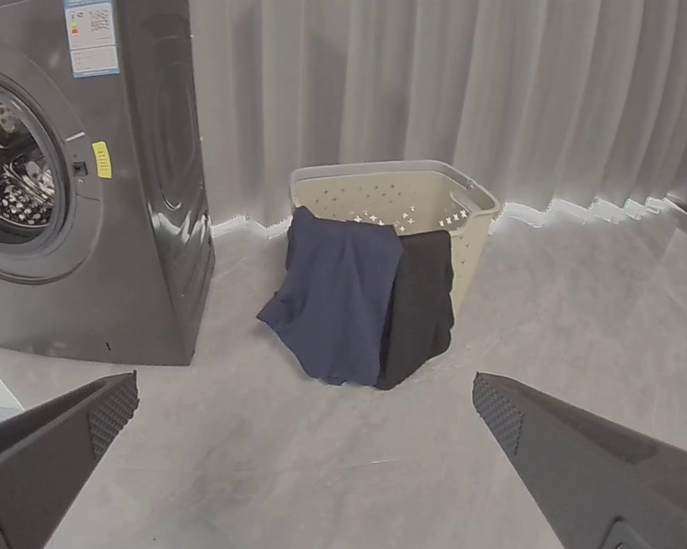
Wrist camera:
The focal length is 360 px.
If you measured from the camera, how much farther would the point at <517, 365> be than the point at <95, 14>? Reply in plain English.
It's 20.2 inches deeper.
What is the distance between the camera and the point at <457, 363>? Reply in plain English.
It's roughly 32.1 inches from the lens.
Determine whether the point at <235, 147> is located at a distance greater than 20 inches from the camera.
Yes.
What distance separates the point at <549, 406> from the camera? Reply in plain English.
Estimated at 3.3 inches.
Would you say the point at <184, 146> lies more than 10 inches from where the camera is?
Yes.
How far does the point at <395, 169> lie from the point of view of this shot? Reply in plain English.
It's roughly 31.4 inches from the lens.
